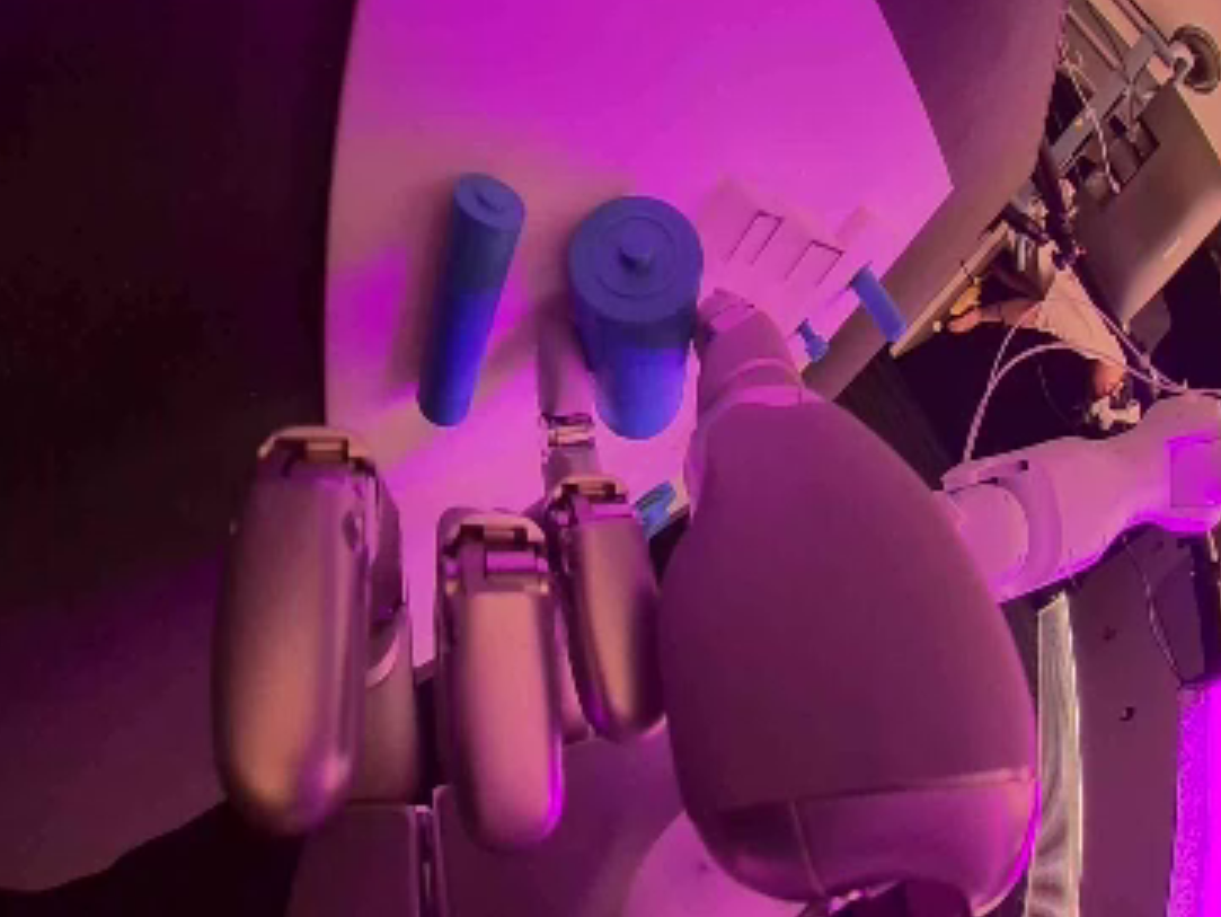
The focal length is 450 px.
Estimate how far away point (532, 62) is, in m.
0.069
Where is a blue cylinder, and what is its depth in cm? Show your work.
Pixel: (468, 299)
Edge pixels: (446, 428), (493, 178)
Span in pixels = √((493 - 446)² + (428 - 178)²) = 254 px
Actual span ≈ 4.9 cm
Distance = focal length × actual span / span in pixels = 450 × 4.9 / 254 = 8.7 cm
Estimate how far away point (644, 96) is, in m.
0.090
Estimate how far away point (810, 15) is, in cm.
9.6
